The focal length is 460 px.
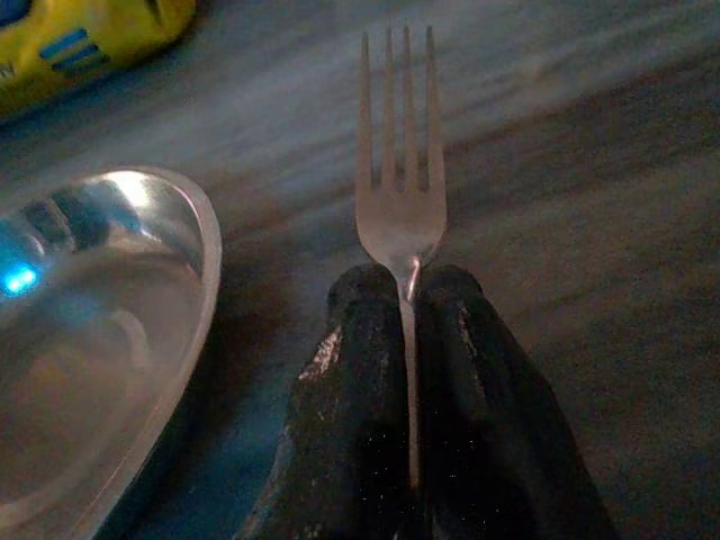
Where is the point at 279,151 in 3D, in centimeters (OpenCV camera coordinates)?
(-3.3, -4.8, 19.5)

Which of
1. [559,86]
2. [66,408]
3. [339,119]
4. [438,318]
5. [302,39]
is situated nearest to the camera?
[438,318]

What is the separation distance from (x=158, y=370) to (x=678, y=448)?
0.13 m

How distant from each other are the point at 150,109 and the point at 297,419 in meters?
0.26

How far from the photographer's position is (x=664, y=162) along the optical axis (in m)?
0.13

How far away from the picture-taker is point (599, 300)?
108 millimetres

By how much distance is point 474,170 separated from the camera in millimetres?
148

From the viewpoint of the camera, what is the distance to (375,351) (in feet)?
0.22

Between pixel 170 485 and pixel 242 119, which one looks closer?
pixel 170 485

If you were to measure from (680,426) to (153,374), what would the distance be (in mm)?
130

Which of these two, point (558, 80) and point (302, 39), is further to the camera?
point (302, 39)

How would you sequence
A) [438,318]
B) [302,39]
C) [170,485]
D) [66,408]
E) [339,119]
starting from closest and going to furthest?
[438,318], [170,485], [66,408], [339,119], [302,39]

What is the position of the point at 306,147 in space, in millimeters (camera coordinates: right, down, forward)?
(-21, -48, 190)

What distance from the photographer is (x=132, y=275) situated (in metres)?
0.17

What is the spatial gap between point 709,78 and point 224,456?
0.18 metres

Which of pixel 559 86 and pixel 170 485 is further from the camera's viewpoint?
pixel 559 86

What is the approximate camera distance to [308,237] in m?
0.15

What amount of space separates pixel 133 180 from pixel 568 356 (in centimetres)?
14.6

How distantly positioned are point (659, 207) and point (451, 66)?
10.8 centimetres

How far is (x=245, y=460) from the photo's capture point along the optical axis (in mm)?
111

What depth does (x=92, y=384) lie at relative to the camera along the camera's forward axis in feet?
0.46

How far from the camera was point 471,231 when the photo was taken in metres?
0.13

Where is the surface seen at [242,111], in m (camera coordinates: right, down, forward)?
(-0.057, -0.076, 0.230)
